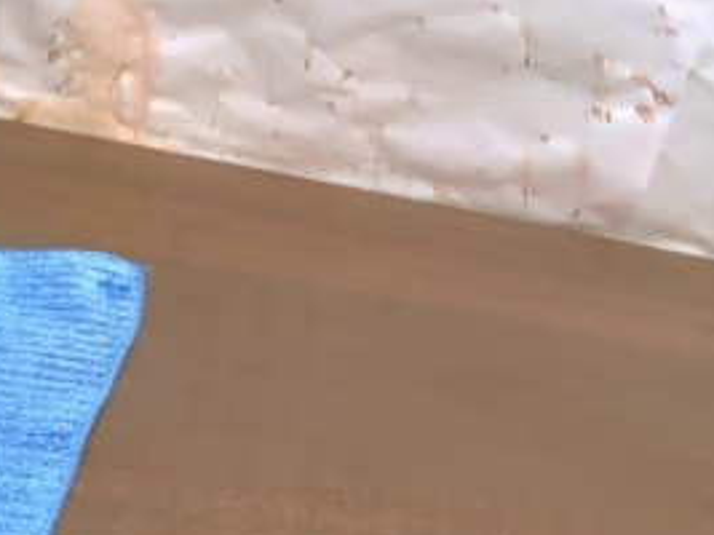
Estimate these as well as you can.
how far is the surface at column 667, row 472 from the surface at column 242, row 496 in real life
Give it in m. Digits only. -> 0.209
Tell which is farther away: the surface at column 667, row 472 or the surface at column 279, row 84. -> surface at column 279, row 84
Work out which of the surface at column 346, row 514 and the surface at column 282, row 367 is closer to the camera. -> surface at column 346, row 514
How far is the surface at column 570, row 308 beyond the surface at column 242, row 496 as seen from the camera? Give it in m. Digits only. -> 0.203
Please tell me the depth of the surface at column 225, row 175 as seen from the camera. Give it in m. Digits only. -> 0.597
What's the 3D distance the surface at column 282, row 367 to the surface at column 279, row 84? Give it in m. Digits only. -> 0.252
